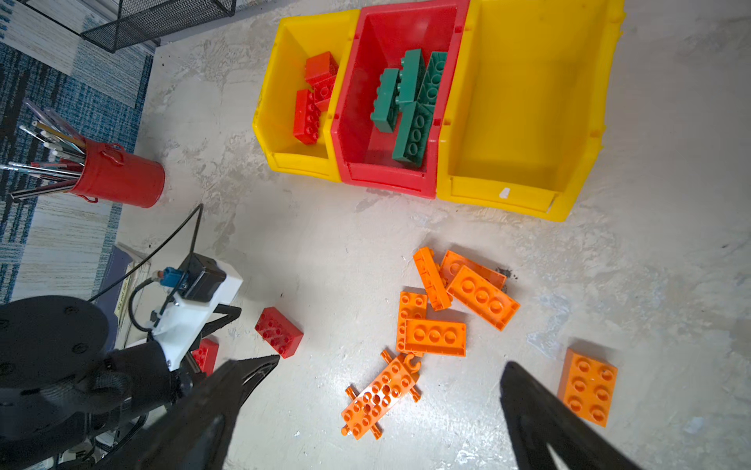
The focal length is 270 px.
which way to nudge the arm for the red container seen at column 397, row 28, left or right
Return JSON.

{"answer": "right"}

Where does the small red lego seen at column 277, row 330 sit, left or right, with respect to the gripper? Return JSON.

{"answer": "left"}

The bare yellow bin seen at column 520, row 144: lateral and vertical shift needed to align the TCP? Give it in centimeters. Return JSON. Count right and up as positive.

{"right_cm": 16.7, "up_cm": 3.7}

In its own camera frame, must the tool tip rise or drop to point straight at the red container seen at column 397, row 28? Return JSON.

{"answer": "up"}

